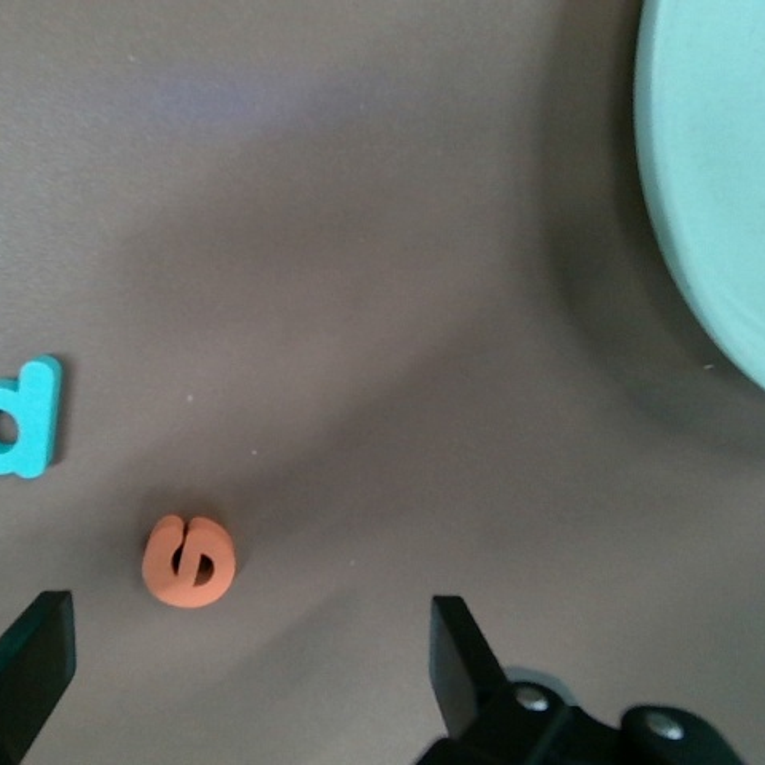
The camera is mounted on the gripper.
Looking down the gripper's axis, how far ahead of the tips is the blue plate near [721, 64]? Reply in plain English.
About 6 millimetres.
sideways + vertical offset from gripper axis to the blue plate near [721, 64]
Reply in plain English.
Go 117 millimetres to the right and 141 millimetres up.
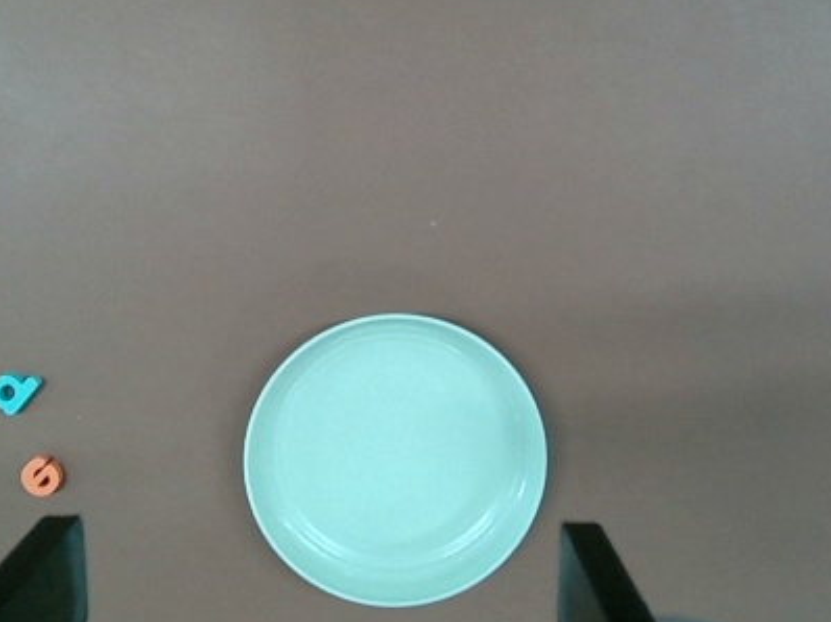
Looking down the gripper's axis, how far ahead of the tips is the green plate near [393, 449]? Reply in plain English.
About 371 millimetres.
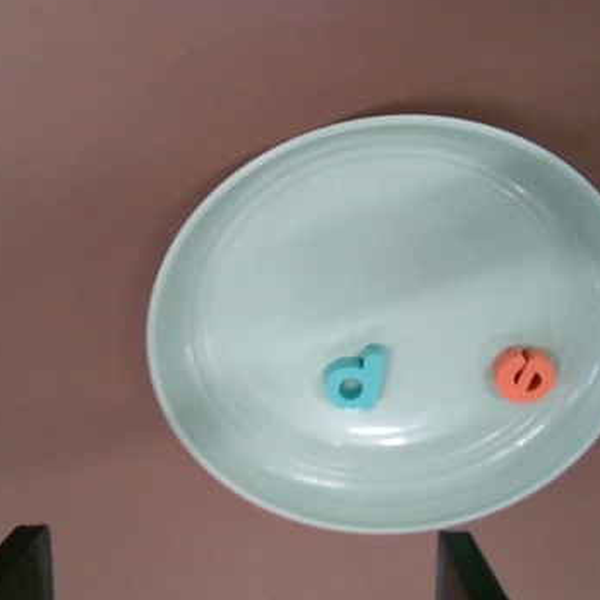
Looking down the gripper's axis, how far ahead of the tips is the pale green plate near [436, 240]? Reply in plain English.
About 111 millimetres.
